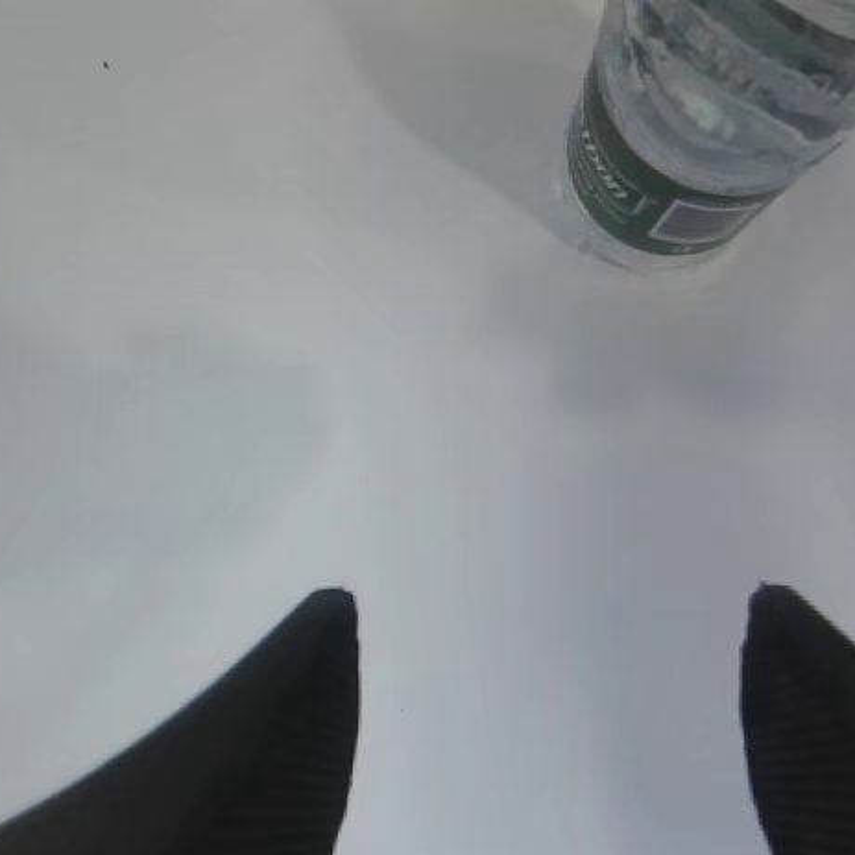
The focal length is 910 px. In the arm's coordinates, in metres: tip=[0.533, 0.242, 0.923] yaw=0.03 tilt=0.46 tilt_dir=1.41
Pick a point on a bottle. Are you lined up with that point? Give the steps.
Bottle: pixel (711, 100)
Where the gripper would land: (497, 565)
Gap right in the picture ≈ 0.034 m
Gap up in the picture ≈ 0.093 m
Picture right, in the arm's axes = (cos(yaw), sin(yaw)) = (cos(0.03), sin(0.03)) = (1.000, 0.030)
Picture up, in the arm's axes = (-sin(yaw), cos(yaw)) = (-0.030, 1.000)
Move = gap right × picture right + gap up × picture up = 0.034 × (1.000, 0.030) + 0.093 × (-0.030, 1.000) = (0.031, 0.094) m
New position = tip + move = (0.533, 0.242) + (0.031, 0.094) = (0.564, 0.336) m
Length of the move = √(0.031² + 0.094²) = 0.099 m
Lined up (within 0.02 m)? 0.099 ≥ 0.02, so no
